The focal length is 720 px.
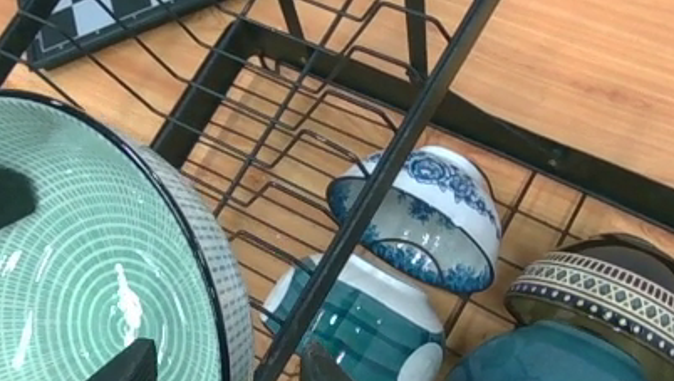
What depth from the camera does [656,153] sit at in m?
0.536

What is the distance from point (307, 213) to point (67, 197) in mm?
376

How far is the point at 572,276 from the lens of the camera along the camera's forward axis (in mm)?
406

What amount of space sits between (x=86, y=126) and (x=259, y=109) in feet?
1.487

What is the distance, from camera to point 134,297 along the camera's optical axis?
0.187 metres

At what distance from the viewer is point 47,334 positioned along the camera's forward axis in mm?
191

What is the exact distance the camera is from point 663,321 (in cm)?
38.6

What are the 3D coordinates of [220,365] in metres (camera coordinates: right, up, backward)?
(-0.022, -0.033, -0.132)

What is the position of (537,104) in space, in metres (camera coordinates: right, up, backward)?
(0.146, 0.062, -0.563)

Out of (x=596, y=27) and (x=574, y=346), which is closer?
(x=574, y=346)

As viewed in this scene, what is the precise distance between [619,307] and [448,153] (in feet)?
0.453

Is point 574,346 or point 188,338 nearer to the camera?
point 188,338

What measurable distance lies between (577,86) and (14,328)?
1.550 ft

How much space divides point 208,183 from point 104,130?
1.442 feet

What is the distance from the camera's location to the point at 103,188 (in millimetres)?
177

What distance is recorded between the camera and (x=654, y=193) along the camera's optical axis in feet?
1.534

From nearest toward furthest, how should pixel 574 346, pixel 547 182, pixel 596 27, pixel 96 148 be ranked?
pixel 96 148 < pixel 574 346 < pixel 547 182 < pixel 596 27

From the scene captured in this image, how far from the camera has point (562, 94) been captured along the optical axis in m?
0.563

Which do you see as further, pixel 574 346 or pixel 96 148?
pixel 574 346

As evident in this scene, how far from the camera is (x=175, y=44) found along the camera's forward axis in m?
0.632

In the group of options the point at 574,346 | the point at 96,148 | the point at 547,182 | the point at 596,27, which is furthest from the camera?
the point at 596,27

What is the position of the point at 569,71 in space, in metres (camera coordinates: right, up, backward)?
(0.170, 0.087, -0.569)

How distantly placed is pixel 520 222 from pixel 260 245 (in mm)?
185
